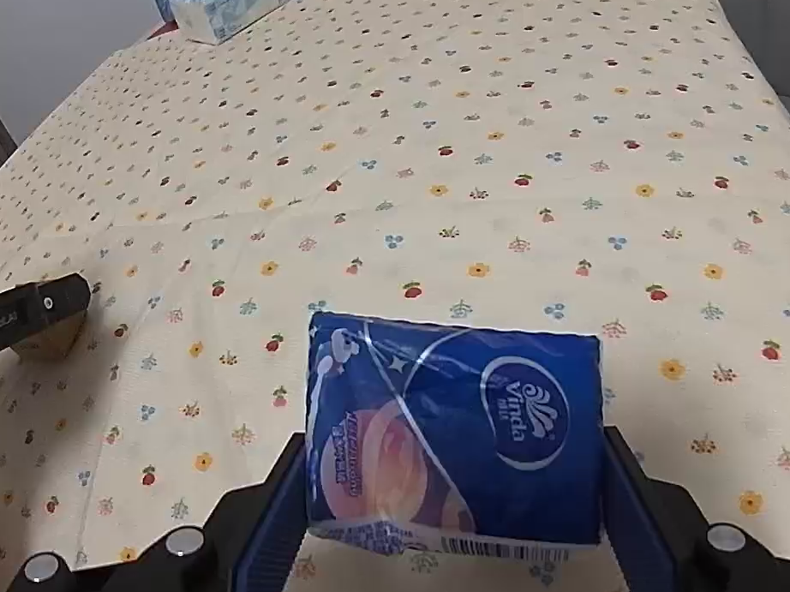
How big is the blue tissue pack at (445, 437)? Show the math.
Physical size ≈ 6.8 cm
Edge pixels: (306, 430), (603, 445)
Size in the image = √((603 - 306)² + (445 - 430)²) = 297 px
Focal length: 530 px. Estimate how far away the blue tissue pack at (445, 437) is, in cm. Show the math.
Distance from the camera = focal length · physical size / size in the image = 530 · 6.8 / 297 = 12.1 cm
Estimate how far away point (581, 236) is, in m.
0.204
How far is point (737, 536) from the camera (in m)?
0.071
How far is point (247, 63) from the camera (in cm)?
38.2
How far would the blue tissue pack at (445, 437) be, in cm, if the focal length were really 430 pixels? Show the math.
Distance from the camera = focal length · physical size / size in the image = 430 · 6.8 / 297 = 9.8 cm
